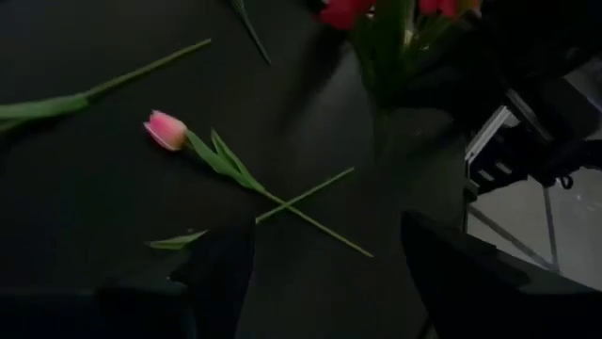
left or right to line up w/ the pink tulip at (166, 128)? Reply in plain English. From the hand's current position, the pink tulip at (166, 128) is to the left.
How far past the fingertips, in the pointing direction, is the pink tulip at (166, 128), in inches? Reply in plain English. Measured along the approach axis, the fingertips are short of the pink tulip at (166, 128) by 9 inches.
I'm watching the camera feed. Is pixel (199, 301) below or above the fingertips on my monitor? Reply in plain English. Pixel (199, 301) appears below the fingertips in the camera image.
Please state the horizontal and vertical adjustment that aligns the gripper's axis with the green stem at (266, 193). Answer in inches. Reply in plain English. The sideways and vertical offset from the gripper's axis to the green stem at (266, 193) is 2 inches left and 4 inches down.
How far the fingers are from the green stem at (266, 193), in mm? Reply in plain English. The gap from the gripper tips to the green stem at (266, 193) is around 284 millimetres.
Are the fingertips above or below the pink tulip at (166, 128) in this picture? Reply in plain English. In the picture, the fingertips are below the pink tulip at (166, 128).
